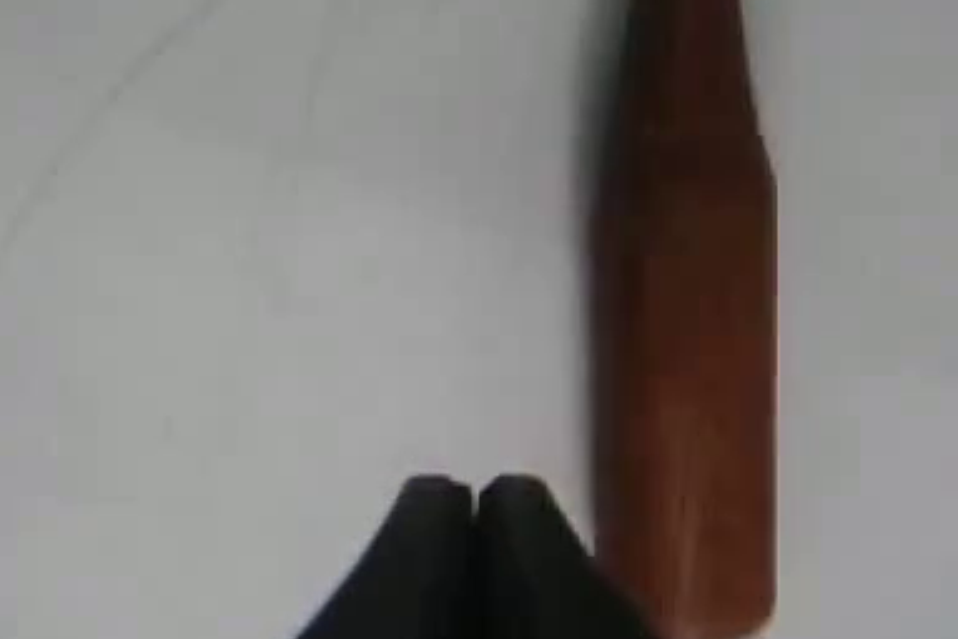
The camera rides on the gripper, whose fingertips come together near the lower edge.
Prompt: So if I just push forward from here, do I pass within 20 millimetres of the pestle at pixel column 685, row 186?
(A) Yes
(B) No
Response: B

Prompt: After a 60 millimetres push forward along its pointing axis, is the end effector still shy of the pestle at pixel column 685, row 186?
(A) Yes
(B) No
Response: A

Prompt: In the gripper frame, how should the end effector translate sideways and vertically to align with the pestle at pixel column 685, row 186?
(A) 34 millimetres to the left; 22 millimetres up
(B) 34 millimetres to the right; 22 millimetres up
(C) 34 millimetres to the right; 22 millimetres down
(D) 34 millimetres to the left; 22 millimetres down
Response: B

